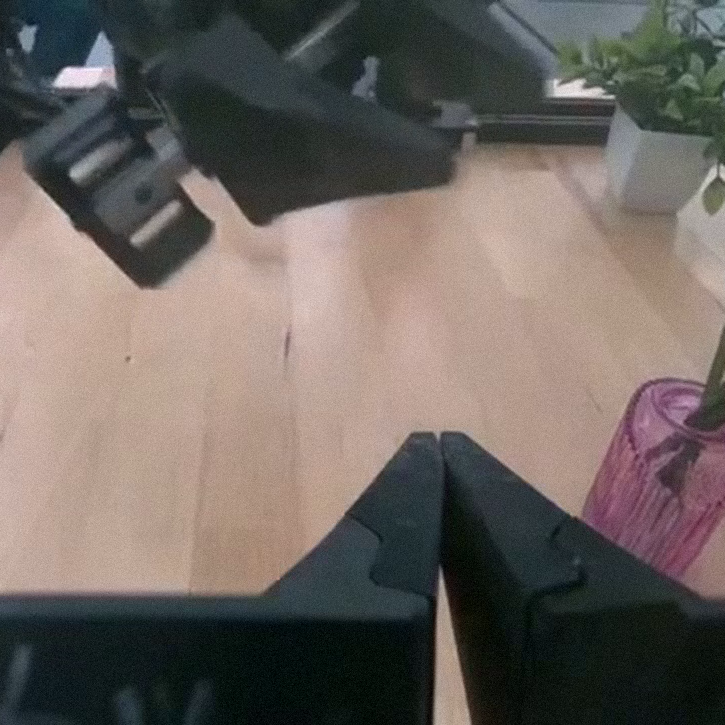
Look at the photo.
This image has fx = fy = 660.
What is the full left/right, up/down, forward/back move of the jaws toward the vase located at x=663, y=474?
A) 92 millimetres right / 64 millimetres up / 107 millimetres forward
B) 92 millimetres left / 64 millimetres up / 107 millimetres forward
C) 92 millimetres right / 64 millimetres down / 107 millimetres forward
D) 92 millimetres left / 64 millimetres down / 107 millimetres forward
C
